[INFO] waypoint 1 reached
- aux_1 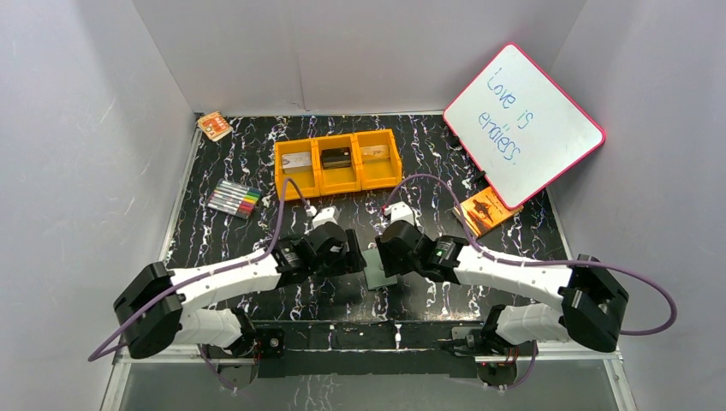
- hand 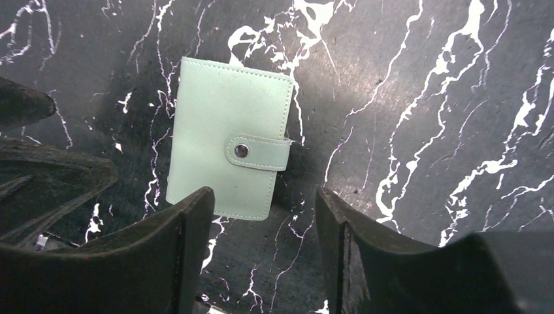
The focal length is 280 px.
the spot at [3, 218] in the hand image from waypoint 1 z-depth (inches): 4.1
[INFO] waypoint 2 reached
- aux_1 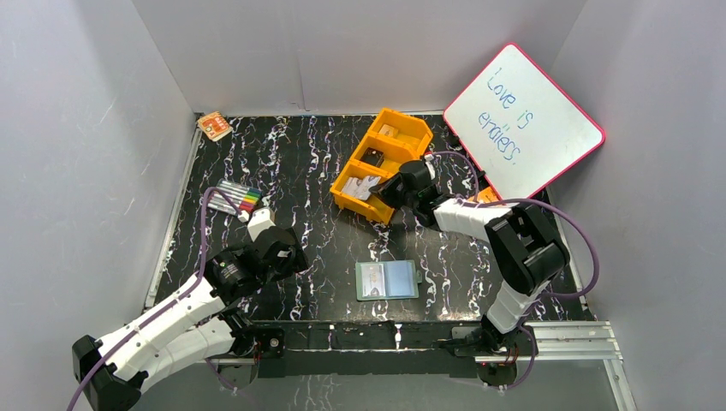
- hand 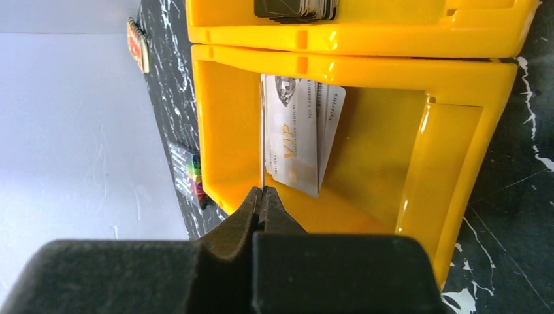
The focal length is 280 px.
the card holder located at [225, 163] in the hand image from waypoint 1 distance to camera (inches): 7.7
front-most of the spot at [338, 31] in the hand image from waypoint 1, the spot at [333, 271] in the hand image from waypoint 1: spot at [333, 271] in the hand image from waypoint 1
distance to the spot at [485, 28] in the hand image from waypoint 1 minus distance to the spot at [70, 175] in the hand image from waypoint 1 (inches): 2.7
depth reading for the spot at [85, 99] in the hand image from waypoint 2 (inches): 25.1
